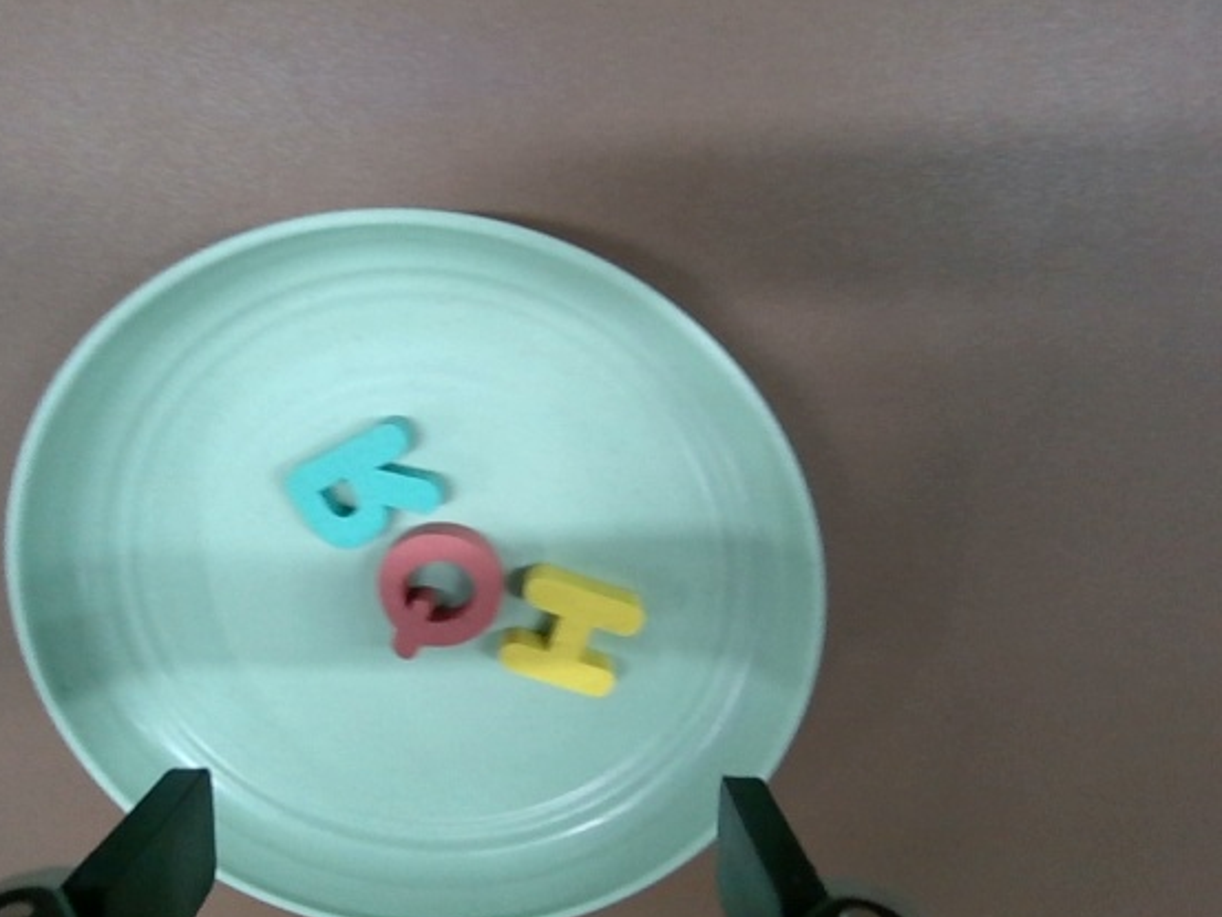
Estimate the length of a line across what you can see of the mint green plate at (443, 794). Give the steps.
True size ≈ 19.5 cm
Edge pixels: (7, 572), (820, 572)
Size in pixels = 820 - 7 = 813 px
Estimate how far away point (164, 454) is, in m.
0.217
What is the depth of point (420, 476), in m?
0.214
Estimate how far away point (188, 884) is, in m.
0.140
